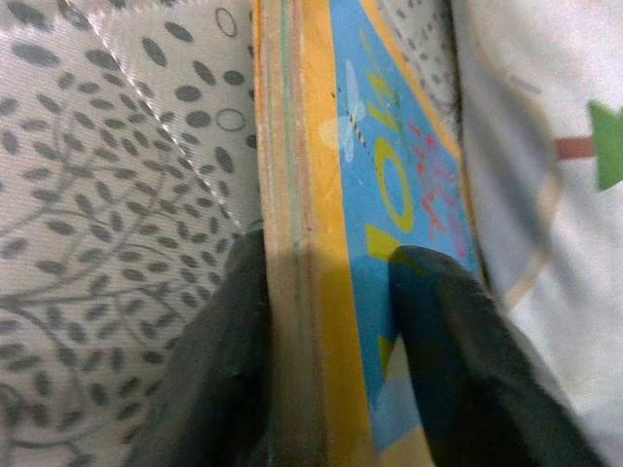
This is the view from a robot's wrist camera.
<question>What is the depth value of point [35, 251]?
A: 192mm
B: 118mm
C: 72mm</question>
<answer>C: 72mm</answer>
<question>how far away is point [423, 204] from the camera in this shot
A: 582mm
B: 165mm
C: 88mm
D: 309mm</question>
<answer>B: 165mm</answer>
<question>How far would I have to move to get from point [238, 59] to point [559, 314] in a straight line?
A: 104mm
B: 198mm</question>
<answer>B: 198mm</answer>
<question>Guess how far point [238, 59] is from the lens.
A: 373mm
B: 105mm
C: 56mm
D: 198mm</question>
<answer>B: 105mm</answer>
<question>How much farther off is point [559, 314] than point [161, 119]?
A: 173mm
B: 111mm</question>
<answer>B: 111mm</answer>
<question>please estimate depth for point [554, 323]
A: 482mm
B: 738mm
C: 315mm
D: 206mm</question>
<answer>D: 206mm</answer>
